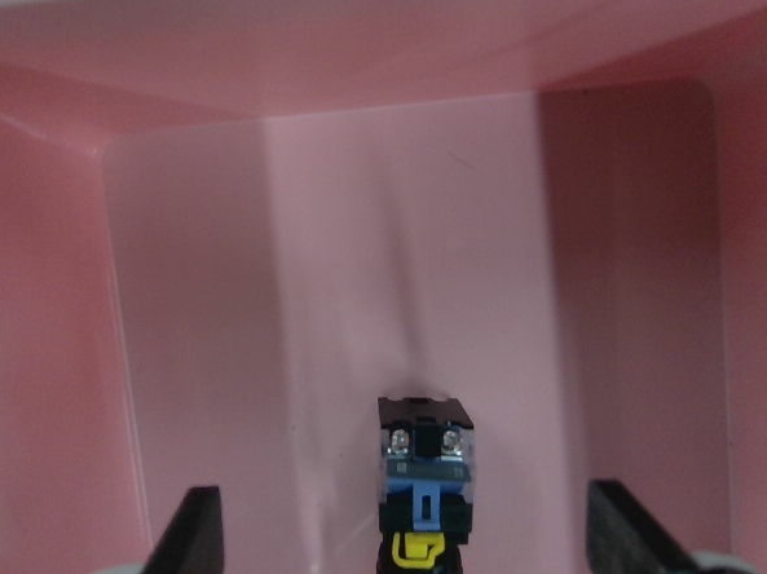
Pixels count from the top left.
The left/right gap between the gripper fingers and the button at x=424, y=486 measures 0.01 metres to the right.
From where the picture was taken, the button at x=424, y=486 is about 0.18 metres away.
